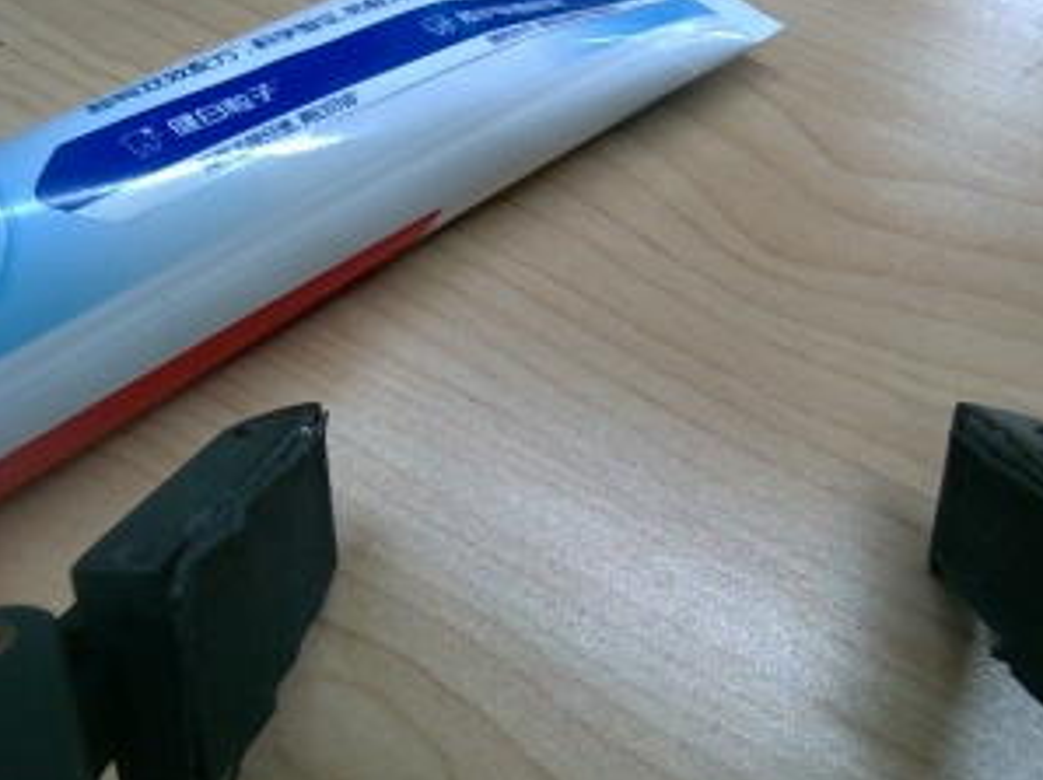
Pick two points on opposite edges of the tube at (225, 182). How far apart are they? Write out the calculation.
Real size ≈ 3.8 cm
Edge pixels: (159, 72), (303, 312)
Size in the image = sqrt((303 - 159)^2 + (312 - 72)^2) = 280 px
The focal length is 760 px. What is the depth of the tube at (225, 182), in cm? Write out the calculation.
Depth = focal length * real size / size in the image = 760 * 3.8 / 280 = 10.3 cm
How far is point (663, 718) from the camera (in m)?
0.095
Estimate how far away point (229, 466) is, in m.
0.074
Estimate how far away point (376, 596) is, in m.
0.102
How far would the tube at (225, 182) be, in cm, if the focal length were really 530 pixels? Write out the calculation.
Depth = focal length * real size / size in the image = 530 * 3.8 / 280 = 7.2 cm
